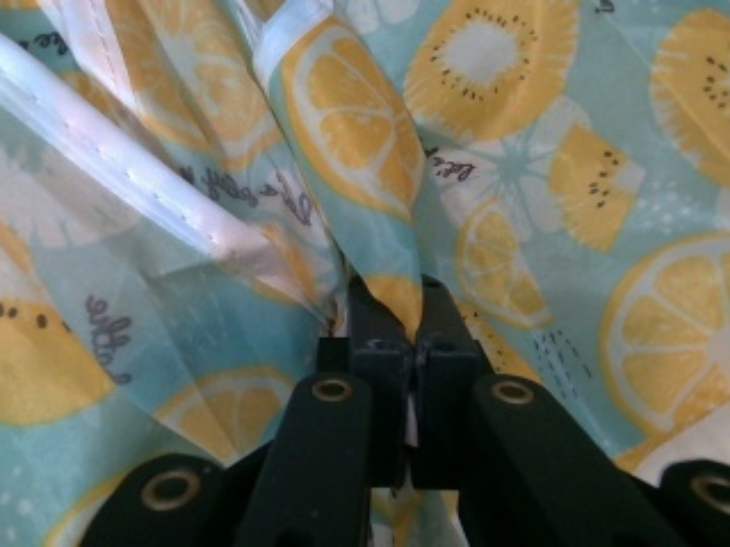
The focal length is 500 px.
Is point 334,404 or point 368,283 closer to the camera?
point 334,404

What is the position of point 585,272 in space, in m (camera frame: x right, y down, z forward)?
(0.059, 0.000, 0.136)

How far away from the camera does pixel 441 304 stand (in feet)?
0.312

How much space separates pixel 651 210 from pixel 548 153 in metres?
0.032

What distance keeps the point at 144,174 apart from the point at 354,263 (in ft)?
0.200

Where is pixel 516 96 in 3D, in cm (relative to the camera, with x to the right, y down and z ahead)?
(4.8, -5.6, 15.8)

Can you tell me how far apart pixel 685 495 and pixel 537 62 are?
0.139 metres

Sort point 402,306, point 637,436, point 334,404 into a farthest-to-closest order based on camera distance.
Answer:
point 637,436 → point 402,306 → point 334,404

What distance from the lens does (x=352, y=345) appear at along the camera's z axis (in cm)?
8.1

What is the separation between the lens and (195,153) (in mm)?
130

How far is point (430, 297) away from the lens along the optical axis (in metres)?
0.099

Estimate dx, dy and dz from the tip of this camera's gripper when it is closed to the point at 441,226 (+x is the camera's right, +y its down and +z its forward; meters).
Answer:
(0.017, -0.019, 0.026)

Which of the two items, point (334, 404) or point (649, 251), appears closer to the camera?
point (334, 404)

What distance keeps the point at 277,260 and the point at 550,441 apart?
0.075 meters

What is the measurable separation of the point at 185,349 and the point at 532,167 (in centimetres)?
11.0

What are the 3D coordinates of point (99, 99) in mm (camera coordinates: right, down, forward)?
(-74, -48, 134)

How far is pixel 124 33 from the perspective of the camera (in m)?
0.134

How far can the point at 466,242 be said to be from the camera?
14.0 centimetres

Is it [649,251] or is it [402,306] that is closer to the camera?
[402,306]

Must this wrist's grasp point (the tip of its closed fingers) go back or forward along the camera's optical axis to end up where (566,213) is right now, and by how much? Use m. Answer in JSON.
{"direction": "forward", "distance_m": 0.032}

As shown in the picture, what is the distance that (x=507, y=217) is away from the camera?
145mm

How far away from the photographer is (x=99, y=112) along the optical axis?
5.03 inches

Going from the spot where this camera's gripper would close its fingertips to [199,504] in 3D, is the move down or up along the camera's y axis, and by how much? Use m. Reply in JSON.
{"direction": "down", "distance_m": 0.019}

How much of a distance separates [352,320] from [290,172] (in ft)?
0.177

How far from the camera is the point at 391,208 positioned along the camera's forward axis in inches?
3.72

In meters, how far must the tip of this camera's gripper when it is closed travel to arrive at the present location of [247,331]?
0.032

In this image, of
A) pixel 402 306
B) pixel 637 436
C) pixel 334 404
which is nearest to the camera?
pixel 334 404
